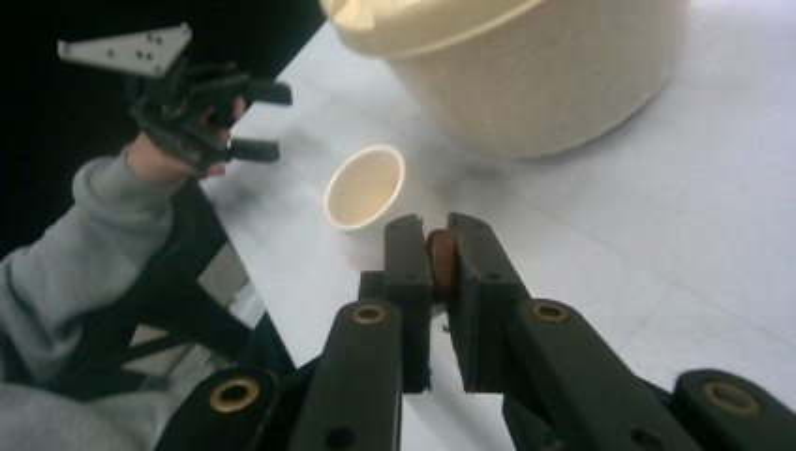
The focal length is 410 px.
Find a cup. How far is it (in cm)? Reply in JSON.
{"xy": [361, 209], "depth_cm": 29.7}
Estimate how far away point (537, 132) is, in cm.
23.5
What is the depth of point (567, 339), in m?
0.064
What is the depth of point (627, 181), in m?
0.238
